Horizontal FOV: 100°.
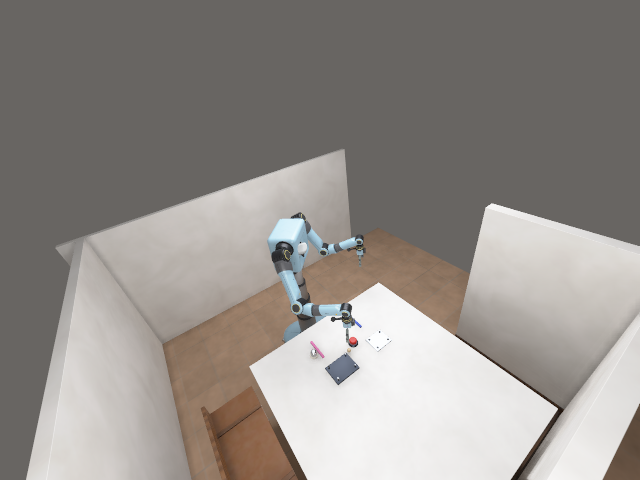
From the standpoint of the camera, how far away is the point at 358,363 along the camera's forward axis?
179.3 cm

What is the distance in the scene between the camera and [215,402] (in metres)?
2.443

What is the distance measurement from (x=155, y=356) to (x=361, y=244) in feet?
7.324

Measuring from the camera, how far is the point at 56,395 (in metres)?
1.094

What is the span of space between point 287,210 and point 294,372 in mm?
1966

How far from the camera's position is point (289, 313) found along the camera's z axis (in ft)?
10.501

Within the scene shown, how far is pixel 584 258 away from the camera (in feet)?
4.960

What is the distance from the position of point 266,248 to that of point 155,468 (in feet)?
7.164

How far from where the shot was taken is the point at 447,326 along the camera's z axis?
2.784 metres

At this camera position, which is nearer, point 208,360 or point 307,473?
point 307,473

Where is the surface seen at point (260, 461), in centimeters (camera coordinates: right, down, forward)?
(-30.7, 114.3, 139.9)

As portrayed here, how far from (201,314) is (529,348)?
10.462 feet

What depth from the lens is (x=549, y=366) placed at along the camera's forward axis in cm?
195.1

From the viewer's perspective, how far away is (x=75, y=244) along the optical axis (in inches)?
86.09

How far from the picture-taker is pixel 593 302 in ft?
5.127

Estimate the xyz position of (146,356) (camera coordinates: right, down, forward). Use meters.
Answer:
(-1.500, 1.007, 2.344)

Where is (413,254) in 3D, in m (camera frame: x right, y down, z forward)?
(1.313, 0.204, 3.807)

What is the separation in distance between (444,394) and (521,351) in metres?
0.984

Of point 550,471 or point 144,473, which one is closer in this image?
point 550,471

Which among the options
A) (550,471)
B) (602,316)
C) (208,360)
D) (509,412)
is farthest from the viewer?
(208,360)

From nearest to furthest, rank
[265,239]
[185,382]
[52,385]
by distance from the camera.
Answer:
1. [52,385]
2. [185,382]
3. [265,239]

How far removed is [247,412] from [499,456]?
4.352 ft
